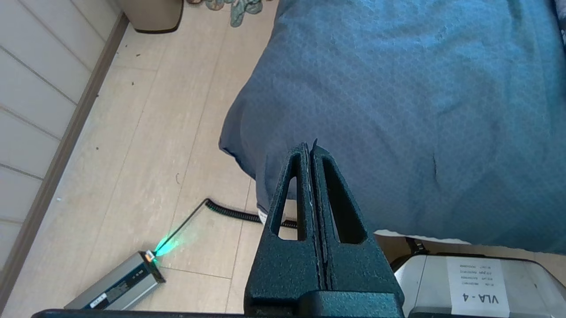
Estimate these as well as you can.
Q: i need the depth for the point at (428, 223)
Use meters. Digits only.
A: 0.326
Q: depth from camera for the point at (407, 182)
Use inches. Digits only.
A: 12.0
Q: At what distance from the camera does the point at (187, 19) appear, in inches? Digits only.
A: 44.2
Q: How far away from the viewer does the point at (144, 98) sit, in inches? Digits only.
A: 40.2
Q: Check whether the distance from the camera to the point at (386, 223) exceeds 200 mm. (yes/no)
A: Yes.
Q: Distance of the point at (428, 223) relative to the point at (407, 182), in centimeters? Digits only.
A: 6.3
